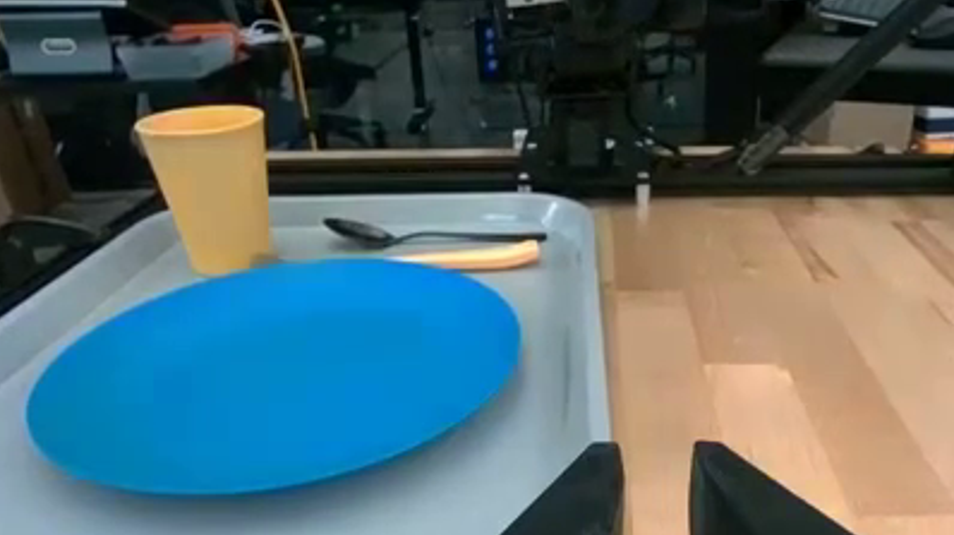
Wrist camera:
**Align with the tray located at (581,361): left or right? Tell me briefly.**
The tray located at (581,361) lies to the gripper's left.

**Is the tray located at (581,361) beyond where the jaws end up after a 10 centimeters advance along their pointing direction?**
Yes.

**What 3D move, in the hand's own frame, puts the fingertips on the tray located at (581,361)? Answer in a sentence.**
It's 1.2 centimeters left, 9.8 centimeters down and 29.9 centimeters forward in the gripper's frame.

